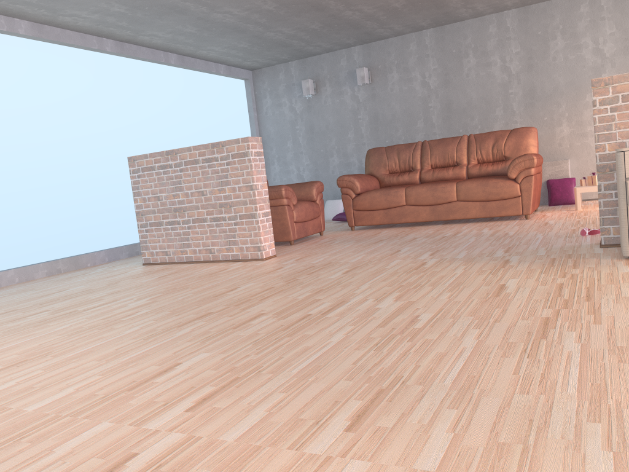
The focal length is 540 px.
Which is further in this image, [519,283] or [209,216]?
[209,216]

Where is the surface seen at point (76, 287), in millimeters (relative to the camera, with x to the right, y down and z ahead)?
(-1910, 412, 4372)

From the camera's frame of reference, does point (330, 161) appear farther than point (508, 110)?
Yes

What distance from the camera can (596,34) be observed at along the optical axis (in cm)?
645

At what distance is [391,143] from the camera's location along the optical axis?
7.79 metres

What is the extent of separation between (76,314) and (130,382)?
5.02ft

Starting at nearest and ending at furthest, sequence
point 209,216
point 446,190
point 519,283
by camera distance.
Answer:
point 519,283, point 209,216, point 446,190

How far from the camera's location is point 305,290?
3.19 metres

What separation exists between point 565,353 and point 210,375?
1.18 meters

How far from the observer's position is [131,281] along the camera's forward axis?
4327 mm

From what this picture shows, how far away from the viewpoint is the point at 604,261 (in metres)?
3.04

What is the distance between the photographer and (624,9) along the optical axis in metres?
6.29

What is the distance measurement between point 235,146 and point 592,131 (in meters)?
4.53

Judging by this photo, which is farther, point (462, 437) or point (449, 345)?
point (449, 345)

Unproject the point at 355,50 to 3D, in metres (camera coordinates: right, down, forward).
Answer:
(0.60, -2.67, 7.83)

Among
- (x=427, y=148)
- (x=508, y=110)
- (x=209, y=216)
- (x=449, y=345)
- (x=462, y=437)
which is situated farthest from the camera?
(x=508, y=110)

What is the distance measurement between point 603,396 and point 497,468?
18.0 inches

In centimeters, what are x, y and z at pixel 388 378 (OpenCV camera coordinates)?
(23, 44, 168)

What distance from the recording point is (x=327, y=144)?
8.25 metres

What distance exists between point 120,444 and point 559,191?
20.6 ft

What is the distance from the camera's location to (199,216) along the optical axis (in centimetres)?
493

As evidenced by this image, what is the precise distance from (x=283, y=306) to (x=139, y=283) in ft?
5.87

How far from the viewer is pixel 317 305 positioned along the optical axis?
9.07 feet
